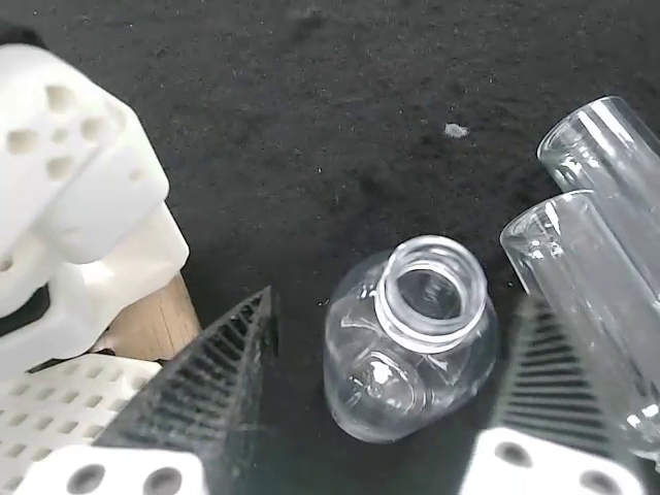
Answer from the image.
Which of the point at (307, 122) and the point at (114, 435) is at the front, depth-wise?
the point at (114, 435)
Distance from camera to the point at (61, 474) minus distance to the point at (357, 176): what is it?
-6.3 inches
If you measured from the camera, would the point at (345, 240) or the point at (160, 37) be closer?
the point at (345, 240)
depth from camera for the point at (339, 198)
9.0 inches
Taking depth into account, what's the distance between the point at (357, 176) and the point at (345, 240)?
1.5 inches
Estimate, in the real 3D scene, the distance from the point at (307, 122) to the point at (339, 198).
2.0 inches
